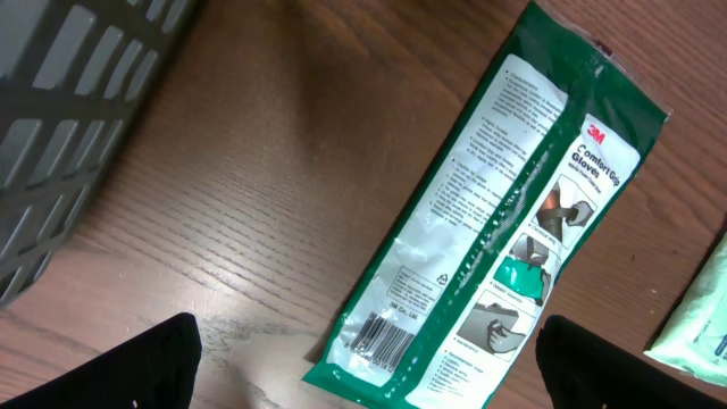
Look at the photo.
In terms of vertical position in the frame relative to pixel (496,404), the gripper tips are further up.
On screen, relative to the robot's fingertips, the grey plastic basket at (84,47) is higher.
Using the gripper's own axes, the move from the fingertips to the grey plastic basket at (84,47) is 87 mm left, 66 mm up and 52 mm forward.
